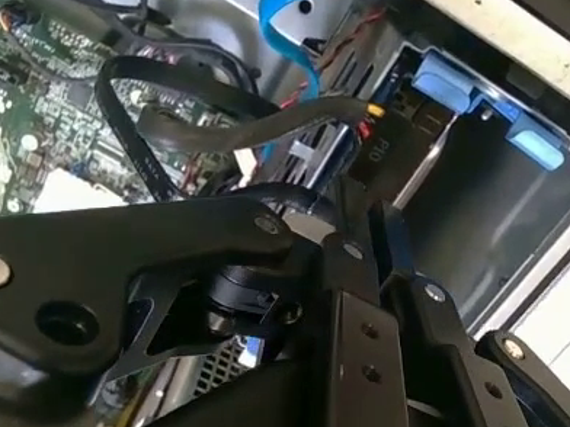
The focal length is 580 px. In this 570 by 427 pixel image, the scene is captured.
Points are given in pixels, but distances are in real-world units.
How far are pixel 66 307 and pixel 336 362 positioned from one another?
0.037 m

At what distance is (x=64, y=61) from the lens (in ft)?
1.002

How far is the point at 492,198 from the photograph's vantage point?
217mm

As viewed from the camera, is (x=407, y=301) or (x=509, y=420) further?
(x=407, y=301)

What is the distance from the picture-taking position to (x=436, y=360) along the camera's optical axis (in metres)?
0.101

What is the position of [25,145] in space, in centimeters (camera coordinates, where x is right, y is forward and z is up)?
(-13.9, 32.4, 3.6)

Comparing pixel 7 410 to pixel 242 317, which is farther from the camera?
pixel 242 317

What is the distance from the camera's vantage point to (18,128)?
0.322 meters

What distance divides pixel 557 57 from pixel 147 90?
216 millimetres

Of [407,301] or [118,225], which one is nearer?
[118,225]

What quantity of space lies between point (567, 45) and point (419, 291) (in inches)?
2.86

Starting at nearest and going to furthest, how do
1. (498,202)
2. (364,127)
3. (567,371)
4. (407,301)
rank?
(407,301), (364,127), (498,202), (567,371)

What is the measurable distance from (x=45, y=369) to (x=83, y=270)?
1.8 cm

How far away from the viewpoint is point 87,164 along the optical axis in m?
0.326

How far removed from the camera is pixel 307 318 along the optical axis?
4.00 inches

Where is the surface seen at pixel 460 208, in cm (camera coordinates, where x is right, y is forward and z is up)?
(7.3, 23.6, 0.2)

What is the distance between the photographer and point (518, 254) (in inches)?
7.10

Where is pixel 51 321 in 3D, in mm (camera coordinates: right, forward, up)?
(-29, 74, -14)

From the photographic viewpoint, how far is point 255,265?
108 mm

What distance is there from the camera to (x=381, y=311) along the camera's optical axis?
0.332 feet

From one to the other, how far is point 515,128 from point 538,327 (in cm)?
24.7

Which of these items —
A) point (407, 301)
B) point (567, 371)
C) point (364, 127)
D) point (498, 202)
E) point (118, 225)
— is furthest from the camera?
point (567, 371)

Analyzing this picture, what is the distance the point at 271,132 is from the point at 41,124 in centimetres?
20.7
